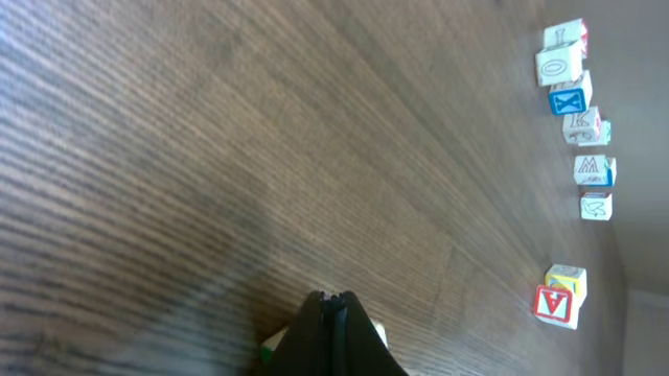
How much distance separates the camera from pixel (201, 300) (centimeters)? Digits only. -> 9.9
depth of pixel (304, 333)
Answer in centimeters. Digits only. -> 6.8
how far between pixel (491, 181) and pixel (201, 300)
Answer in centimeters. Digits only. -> 21.5
